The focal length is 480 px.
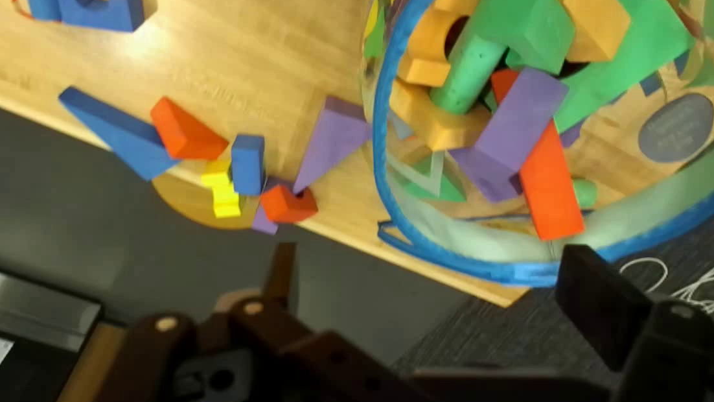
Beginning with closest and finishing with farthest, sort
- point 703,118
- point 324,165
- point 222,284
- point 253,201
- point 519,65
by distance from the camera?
point 519,65 < point 703,118 < point 324,165 < point 253,201 < point 222,284

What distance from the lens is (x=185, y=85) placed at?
582 mm

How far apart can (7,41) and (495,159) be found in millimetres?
573

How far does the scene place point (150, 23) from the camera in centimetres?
53.4

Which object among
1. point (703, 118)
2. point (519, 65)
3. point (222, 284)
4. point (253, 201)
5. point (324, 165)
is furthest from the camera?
point (222, 284)

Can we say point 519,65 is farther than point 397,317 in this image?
No

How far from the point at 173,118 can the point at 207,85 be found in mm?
60

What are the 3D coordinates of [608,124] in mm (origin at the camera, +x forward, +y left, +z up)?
(601, -311, 94)

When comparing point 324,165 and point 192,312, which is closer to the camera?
point 324,165

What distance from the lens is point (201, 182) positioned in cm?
66.5

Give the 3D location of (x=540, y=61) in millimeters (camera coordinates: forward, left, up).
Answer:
(335, -127, 97)

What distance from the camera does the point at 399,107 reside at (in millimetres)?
399

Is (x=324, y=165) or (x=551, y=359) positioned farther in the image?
(x=551, y=359)

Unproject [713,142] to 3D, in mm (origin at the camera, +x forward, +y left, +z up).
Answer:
(374, -272, 45)

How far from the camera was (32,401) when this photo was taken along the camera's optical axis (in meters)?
2.003

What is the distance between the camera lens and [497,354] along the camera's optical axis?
7.646 feet

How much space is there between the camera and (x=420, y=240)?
1.288 ft

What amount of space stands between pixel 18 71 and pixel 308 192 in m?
0.389

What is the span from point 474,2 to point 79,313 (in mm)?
2560

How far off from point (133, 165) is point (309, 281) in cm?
154.7

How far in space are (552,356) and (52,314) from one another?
242.5 cm

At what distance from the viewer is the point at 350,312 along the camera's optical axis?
2.228 m

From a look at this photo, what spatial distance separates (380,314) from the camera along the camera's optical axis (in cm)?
221.6
